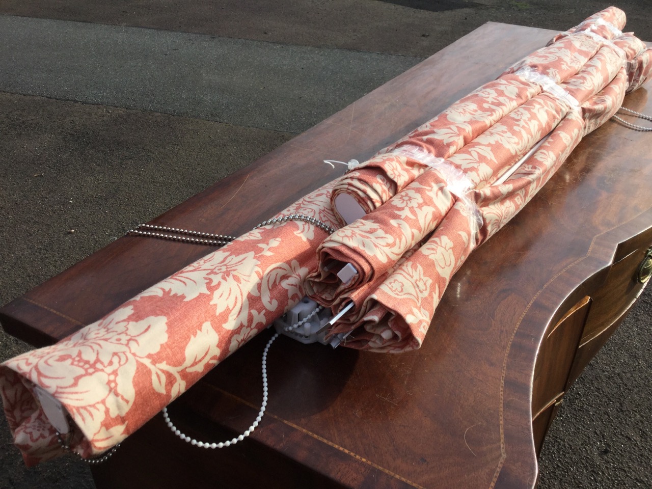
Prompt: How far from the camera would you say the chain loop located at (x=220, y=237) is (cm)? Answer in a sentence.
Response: It's 107.3 centimeters away.

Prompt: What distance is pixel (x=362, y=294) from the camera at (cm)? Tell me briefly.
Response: 88.2 centimeters or so.

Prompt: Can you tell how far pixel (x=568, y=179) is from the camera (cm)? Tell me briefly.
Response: Maybe 119.8 centimeters.

